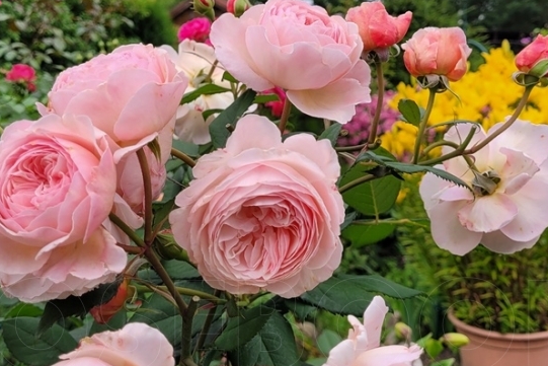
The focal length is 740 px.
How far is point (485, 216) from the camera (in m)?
0.445
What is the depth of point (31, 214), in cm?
32.7
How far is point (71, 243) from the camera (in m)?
0.337
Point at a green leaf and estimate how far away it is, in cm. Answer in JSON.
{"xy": [354, 293], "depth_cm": 45.7}
